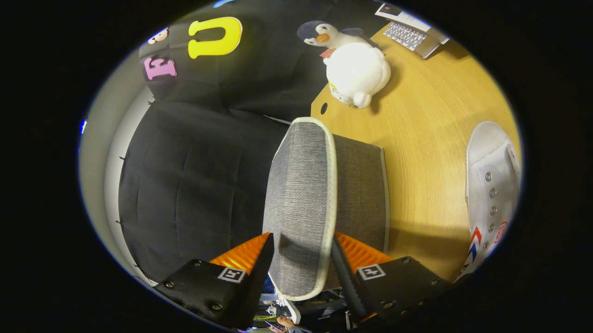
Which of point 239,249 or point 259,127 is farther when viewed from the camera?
point 259,127

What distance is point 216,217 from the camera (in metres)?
0.78

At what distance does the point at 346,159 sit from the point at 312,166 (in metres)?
0.07

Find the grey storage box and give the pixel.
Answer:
[362, 185]

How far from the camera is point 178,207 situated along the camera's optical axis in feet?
2.27

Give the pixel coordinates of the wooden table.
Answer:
(431, 139)

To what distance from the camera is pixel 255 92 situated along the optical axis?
0.73 metres

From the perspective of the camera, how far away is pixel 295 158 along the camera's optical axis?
0.16m

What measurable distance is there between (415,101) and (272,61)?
60.8 cm

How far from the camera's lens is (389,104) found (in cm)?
23.9

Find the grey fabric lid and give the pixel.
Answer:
(301,203)

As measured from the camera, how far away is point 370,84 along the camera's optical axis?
8.54 inches

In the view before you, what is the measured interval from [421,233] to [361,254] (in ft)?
0.43

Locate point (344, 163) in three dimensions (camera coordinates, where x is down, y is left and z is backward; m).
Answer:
(-0.013, -0.059, -0.195)

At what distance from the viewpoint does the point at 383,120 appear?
0.25m

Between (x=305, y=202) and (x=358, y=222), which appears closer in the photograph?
(x=305, y=202)

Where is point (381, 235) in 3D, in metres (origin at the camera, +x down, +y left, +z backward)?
(0.110, -0.123, -0.189)

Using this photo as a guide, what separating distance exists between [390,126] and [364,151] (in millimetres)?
95

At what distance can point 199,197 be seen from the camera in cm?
76.9

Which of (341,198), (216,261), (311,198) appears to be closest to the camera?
(216,261)
